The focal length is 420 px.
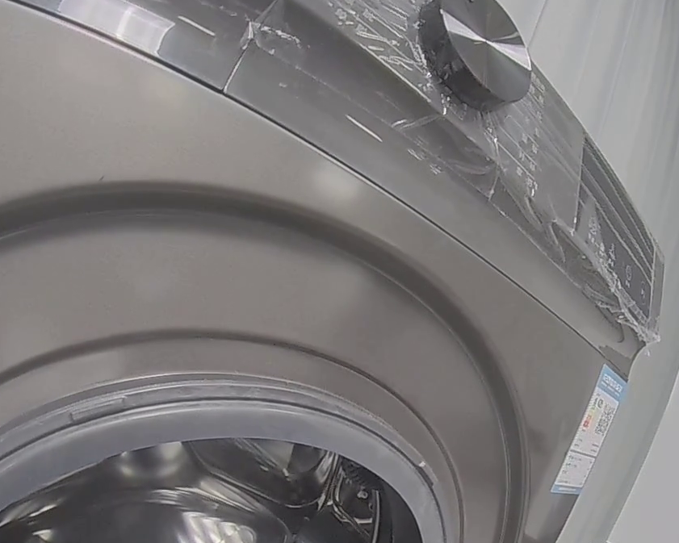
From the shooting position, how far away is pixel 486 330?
20.8cm

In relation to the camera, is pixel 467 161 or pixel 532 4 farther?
pixel 532 4

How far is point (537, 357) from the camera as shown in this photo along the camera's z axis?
0.762 feet

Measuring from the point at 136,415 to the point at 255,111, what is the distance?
11.2cm

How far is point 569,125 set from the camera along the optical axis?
9.22 inches

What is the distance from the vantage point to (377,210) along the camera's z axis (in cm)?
16.9

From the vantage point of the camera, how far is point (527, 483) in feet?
0.817

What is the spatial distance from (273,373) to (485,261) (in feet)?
0.376

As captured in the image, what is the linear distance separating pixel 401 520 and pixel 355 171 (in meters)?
0.205

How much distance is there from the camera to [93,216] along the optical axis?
0.131 m

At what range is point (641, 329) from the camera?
11.23 inches

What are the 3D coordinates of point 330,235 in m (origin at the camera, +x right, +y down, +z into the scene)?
(-0.004, -0.014, 0.167)

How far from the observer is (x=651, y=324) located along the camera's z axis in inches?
11.60

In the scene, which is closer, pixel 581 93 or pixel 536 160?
pixel 536 160

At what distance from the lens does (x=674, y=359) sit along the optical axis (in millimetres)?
1735

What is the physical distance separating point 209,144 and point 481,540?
29.3cm

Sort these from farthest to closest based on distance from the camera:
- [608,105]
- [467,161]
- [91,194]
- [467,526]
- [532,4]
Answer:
[608,105]
[532,4]
[467,526]
[467,161]
[91,194]

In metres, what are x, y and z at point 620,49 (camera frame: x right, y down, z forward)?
(0.911, -0.812, 1.204)

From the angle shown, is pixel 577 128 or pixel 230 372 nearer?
pixel 230 372

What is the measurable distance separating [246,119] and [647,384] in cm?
214.8

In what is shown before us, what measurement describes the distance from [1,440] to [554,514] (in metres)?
0.368

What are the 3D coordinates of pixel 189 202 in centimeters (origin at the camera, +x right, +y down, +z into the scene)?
(-5.1, -2.4, 14.2)

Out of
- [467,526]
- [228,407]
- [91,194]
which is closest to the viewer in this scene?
[91,194]
